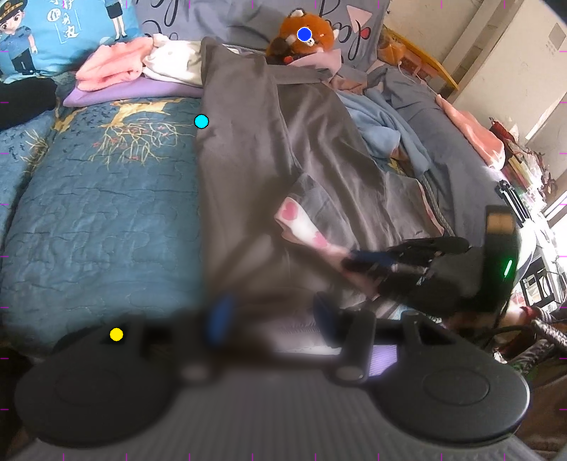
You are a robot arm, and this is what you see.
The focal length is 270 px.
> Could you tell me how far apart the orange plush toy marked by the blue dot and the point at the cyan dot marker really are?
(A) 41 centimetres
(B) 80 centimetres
(A)
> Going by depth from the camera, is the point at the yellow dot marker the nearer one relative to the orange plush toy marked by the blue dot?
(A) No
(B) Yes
(B)
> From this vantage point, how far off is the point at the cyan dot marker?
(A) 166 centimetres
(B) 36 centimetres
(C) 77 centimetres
(B)
